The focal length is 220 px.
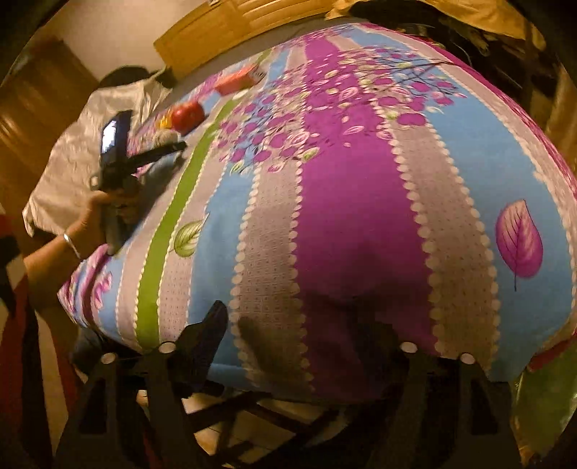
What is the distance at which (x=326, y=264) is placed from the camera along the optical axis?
131 millimetres

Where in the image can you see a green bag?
(541, 408)

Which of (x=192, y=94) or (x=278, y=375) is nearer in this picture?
(x=278, y=375)

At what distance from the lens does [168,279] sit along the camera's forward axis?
0.184 m

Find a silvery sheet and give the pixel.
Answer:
(90, 144)

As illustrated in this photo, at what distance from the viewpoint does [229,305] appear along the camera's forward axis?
14.6cm

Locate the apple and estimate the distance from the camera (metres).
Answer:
[188, 114], 0.376 metres

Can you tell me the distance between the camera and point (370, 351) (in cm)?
8.3

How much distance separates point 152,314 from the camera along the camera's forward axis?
0.178 meters

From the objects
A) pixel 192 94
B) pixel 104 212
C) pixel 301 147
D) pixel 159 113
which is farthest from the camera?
pixel 159 113

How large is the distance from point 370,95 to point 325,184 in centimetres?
13.8

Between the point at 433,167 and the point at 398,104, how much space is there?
9.4 cm

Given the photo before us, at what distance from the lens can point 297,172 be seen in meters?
0.179

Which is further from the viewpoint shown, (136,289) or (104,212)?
(104,212)

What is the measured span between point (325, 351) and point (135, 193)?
34.8 centimetres

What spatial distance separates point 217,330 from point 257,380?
5.3 cm

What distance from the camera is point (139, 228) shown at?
276 mm

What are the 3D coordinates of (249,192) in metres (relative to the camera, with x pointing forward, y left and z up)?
(0.193, 0.035, 0.048)

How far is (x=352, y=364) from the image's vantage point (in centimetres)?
10.2

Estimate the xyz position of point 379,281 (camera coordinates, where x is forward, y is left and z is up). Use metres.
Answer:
(0.113, -0.050, -0.019)
